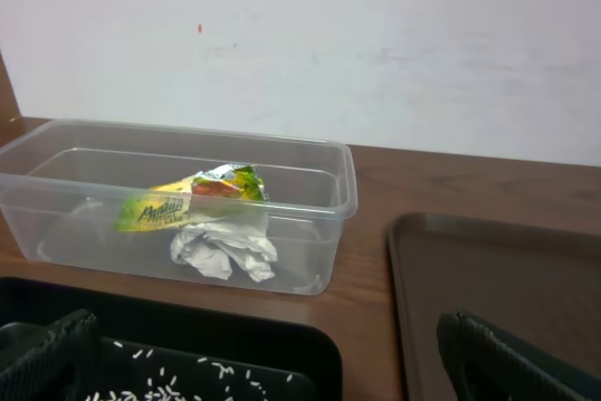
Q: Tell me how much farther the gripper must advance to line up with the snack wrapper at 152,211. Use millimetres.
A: Approximately 185 millimetres.
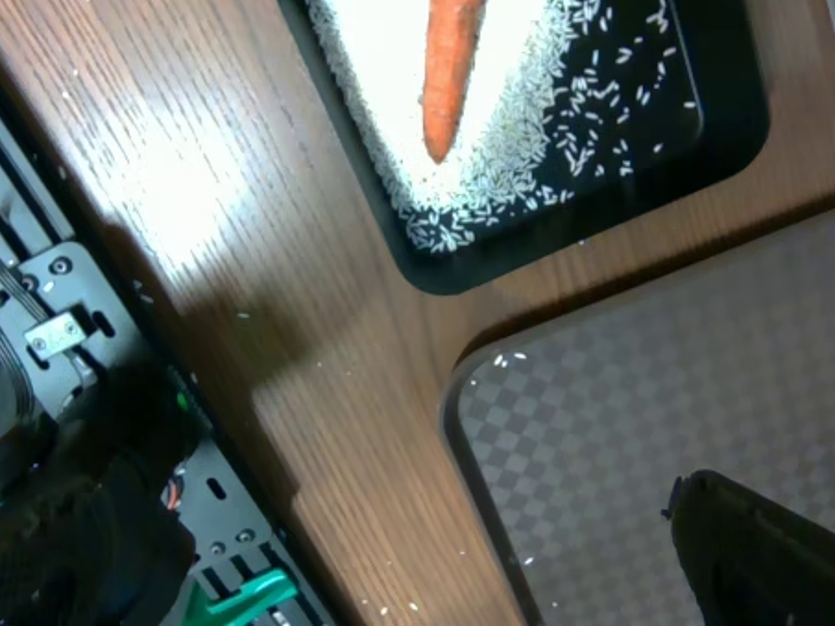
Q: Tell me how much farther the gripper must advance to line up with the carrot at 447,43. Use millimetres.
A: Approximately 226 millimetres.
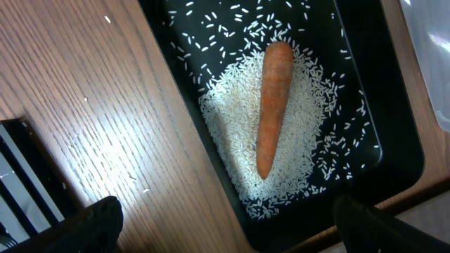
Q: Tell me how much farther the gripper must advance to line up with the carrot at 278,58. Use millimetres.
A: Approximately 136 millimetres.
